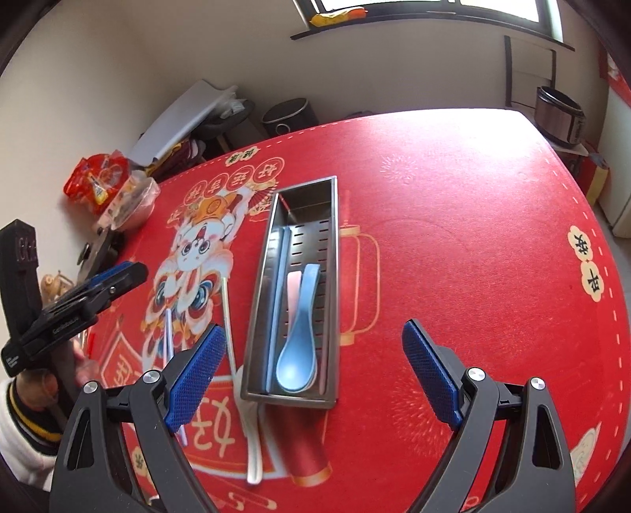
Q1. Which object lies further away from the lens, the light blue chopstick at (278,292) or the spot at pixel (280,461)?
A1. light blue chopstick at (278,292)

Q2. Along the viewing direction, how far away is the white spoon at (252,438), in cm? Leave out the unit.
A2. 21.2

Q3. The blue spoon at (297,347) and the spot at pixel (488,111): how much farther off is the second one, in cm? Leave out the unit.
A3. 11.9

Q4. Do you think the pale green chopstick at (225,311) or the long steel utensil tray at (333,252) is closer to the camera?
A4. long steel utensil tray

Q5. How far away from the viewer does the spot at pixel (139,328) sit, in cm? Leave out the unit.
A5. 37.5

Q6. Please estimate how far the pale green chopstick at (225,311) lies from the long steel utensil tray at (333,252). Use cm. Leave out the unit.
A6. 16.9

